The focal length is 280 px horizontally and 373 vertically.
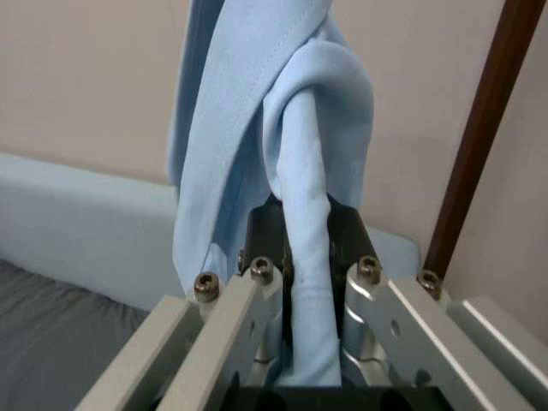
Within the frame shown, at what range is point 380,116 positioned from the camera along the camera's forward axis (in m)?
0.62

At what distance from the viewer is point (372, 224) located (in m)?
0.74

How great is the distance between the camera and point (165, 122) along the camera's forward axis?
773mm
